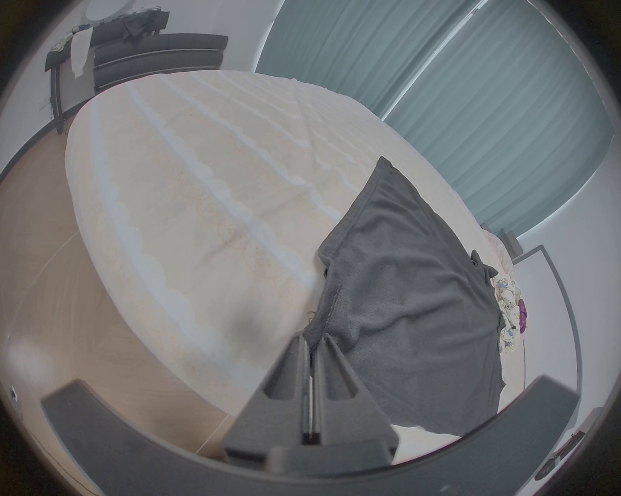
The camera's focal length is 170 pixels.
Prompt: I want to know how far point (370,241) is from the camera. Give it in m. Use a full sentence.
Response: Looking through the camera, point (370,241) is about 0.172 m away.

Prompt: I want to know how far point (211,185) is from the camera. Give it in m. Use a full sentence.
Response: Looking through the camera, point (211,185) is about 0.125 m away.

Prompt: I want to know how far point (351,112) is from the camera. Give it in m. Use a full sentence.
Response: Looking through the camera, point (351,112) is about 0.578 m away.

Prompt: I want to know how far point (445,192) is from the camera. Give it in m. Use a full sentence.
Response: Looking through the camera, point (445,192) is about 0.663 m away.

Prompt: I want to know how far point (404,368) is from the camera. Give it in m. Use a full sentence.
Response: Looking through the camera, point (404,368) is about 0.117 m away.

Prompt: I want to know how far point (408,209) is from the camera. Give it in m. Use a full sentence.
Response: Looking through the camera, point (408,209) is about 0.259 m away.

